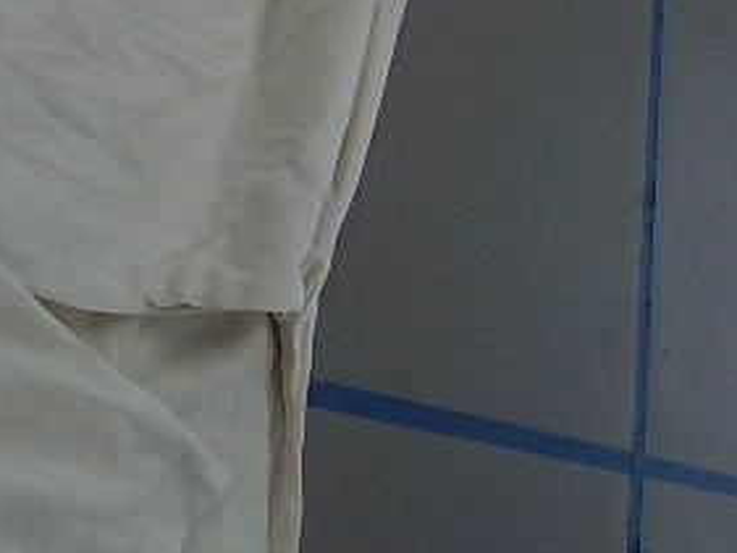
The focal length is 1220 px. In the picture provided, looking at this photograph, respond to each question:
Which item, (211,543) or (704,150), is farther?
(704,150)

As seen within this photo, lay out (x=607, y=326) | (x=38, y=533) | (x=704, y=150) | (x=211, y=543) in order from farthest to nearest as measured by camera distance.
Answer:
1. (x=704, y=150)
2. (x=607, y=326)
3. (x=211, y=543)
4. (x=38, y=533)

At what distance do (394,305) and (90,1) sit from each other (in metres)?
0.173

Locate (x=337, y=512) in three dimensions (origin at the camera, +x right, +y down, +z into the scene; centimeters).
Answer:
(-1.2, 8.4, 44.8)

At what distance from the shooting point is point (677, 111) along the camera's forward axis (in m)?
0.653

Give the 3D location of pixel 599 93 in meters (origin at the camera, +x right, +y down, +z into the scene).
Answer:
(0.111, -0.089, 0.597)

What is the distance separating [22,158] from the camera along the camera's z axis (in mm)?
348

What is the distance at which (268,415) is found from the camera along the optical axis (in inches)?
16.54

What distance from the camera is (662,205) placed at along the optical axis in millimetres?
635

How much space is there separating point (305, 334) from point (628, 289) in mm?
228

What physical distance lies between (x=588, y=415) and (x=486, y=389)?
77 mm

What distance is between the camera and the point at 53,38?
35.9 centimetres

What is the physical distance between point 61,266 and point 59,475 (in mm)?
60

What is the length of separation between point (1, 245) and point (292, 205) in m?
0.101

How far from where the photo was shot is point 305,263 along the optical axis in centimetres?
43.1

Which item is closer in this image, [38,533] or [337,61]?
[38,533]

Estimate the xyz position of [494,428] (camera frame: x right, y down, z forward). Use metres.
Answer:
(0.051, 0.062, 0.519)

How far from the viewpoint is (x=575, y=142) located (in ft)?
1.899

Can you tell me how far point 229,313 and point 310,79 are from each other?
85mm

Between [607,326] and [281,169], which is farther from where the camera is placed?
[607,326]

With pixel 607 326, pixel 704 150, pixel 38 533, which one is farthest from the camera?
pixel 704 150

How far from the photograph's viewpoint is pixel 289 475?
423 mm

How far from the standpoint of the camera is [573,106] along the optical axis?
57.9 centimetres
